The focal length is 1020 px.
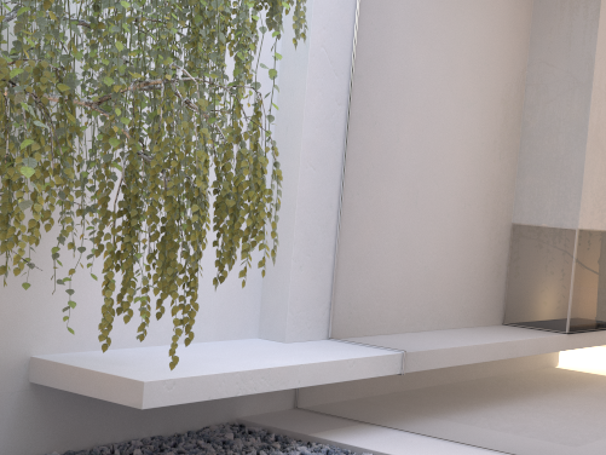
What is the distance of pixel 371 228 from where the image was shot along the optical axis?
5.15m

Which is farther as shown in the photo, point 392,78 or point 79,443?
point 392,78

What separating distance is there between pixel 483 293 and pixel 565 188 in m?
0.64

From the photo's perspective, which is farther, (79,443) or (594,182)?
(79,443)

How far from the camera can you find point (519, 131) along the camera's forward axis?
4558mm

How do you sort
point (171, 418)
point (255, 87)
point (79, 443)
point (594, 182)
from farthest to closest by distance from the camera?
point (171, 418) > point (79, 443) > point (594, 182) > point (255, 87)

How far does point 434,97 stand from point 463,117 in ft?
0.67

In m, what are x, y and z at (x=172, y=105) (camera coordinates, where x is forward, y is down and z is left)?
(2.93, -0.32, 0.34)

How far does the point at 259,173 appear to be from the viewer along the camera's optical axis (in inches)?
121

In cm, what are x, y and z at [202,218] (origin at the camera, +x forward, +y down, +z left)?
(288, -2, 25)

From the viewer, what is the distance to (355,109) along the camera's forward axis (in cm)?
526

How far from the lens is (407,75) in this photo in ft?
16.5

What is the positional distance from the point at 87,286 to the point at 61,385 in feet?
1.55

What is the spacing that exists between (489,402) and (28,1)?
9.29ft

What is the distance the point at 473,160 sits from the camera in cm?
473

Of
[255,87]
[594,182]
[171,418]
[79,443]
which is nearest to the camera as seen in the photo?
[255,87]

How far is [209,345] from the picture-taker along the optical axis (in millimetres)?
4934

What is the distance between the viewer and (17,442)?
4418 millimetres

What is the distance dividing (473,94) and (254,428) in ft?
6.13

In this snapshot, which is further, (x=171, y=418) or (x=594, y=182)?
(x=171, y=418)

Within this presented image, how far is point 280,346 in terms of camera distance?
16.4 ft

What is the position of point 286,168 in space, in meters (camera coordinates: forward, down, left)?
(5.16, -0.28, 0.08)

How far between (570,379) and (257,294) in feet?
5.48
